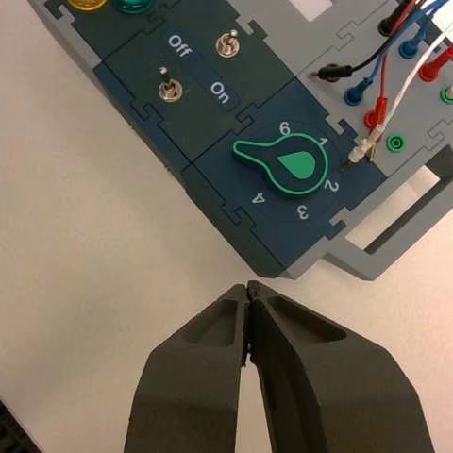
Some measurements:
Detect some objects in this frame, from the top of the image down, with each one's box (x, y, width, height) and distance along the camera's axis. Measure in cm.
blue cable: [344, 0, 105, 106], 28.5 cm
black cable: [315, 0, 112, 82], 27.2 cm
blue cable: [398, 8, 40, 51], 29.1 cm

